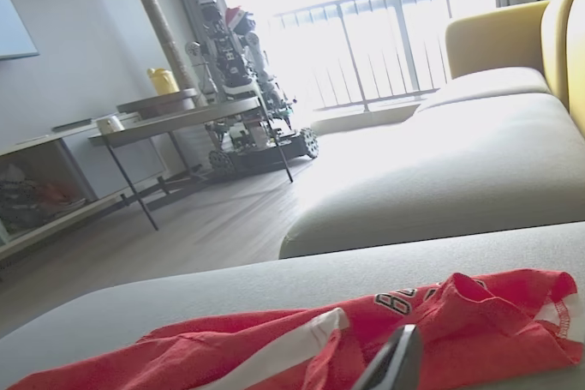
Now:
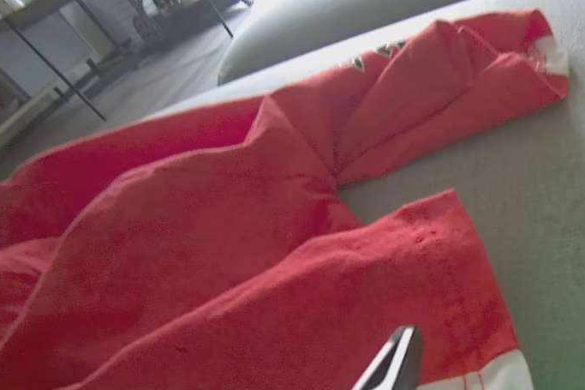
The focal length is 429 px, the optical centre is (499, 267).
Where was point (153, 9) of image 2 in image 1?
[229, 147]
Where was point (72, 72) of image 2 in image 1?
[141, 184]
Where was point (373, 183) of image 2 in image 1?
out of view
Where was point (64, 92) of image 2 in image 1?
[128, 197]
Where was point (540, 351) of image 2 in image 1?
out of view
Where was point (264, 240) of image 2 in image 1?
out of view
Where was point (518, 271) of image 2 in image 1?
out of view
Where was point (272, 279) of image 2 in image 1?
out of view
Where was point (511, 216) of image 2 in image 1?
out of view
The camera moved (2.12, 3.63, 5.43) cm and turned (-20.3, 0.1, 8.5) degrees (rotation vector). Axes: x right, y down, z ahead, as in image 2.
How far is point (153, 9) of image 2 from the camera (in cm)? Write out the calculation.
Same point in image 1: (229, 147)
Lens distortion: too large to triangulate
Depth by eye ≈ 226.0 cm
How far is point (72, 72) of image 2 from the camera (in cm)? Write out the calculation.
Same point in image 1: (141, 184)
Lens distortion: too large to triangulate
Depth by eye ≈ 200.1 cm
